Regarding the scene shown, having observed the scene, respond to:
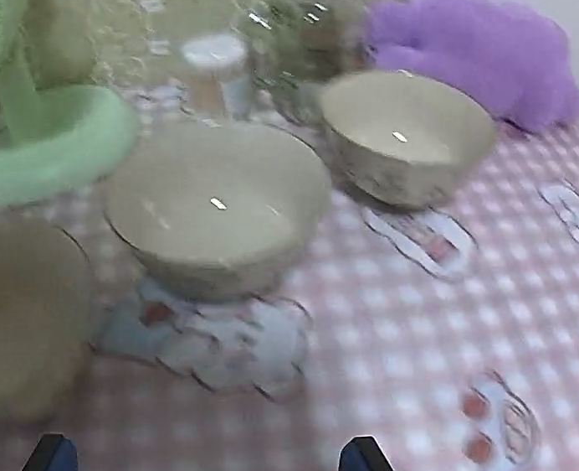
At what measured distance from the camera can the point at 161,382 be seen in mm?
271

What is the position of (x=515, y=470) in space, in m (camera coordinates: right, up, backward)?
(0.126, -0.118, -0.237)

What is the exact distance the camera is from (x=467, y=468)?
0.784 ft

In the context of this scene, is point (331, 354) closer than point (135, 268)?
Yes

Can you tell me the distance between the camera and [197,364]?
11.02 inches

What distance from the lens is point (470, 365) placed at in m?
0.284

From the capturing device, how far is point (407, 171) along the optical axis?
0.311 meters

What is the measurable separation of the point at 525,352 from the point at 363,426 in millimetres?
118

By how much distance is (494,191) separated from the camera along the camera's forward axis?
39.8 centimetres

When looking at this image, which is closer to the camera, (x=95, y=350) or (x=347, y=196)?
(x=95, y=350)

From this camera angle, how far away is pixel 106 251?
34.1 centimetres

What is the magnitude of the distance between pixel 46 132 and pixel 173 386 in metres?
0.273

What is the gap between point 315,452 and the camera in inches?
9.65

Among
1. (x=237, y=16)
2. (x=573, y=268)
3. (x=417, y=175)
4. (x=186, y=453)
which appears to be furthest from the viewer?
(x=237, y=16)

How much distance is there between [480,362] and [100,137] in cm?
33.9

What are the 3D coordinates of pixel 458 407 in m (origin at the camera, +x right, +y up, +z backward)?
(0.096, -0.091, -0.265)

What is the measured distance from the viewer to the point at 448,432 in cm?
25.4

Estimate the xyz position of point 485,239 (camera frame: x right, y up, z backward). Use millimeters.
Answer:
(143, 1, -358)

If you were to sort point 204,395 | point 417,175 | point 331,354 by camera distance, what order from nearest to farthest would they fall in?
point 204,395 < point 331,354 < point 417,175

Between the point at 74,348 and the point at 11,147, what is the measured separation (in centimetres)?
27.2

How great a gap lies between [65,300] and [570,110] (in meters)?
0.481

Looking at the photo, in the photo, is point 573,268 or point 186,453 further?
point 573,268

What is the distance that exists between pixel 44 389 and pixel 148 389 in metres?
0.071
